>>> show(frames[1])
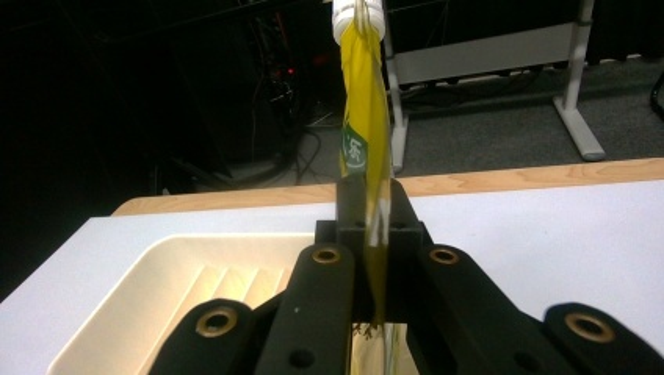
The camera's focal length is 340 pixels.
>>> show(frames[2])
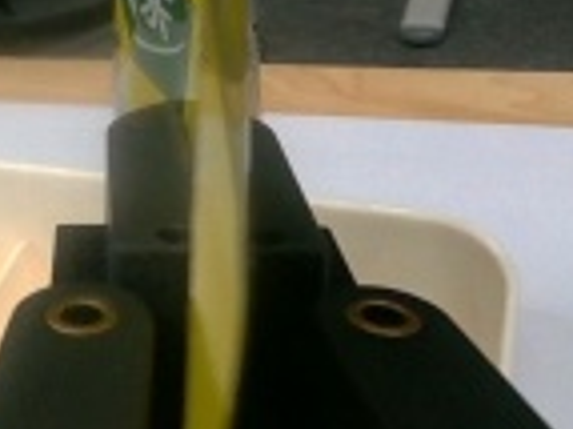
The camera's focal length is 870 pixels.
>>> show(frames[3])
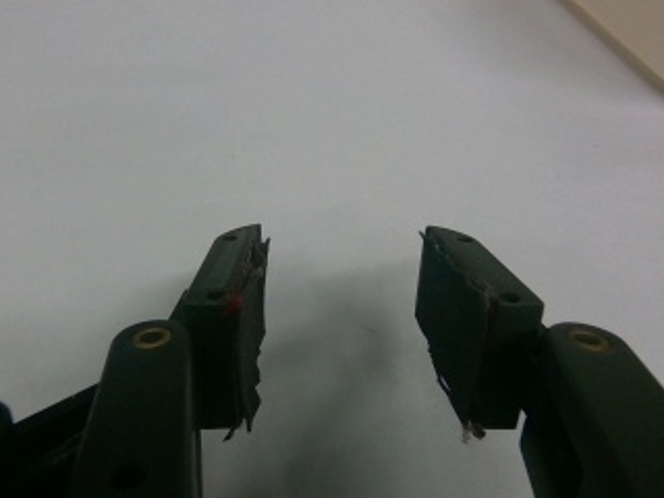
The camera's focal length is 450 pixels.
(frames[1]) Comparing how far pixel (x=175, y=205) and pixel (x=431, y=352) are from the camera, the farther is pixel (x=175, y=205).
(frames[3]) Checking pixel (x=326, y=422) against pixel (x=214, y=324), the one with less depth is pixel (x=214, y=324).
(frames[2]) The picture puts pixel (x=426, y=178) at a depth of 16in.
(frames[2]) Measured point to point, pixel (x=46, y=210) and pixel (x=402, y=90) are 9in apart.
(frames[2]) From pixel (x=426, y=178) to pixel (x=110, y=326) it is 14in.
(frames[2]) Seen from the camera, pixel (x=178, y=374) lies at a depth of 3in.
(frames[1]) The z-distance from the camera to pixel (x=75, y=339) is 9in.
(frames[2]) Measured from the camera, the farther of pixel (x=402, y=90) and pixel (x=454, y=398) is pixel (x=402, y=90).
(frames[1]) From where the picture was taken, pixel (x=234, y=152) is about 64in away.
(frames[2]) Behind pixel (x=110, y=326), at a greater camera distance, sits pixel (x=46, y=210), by 9in.
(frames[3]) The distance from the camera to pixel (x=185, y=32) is 8in.
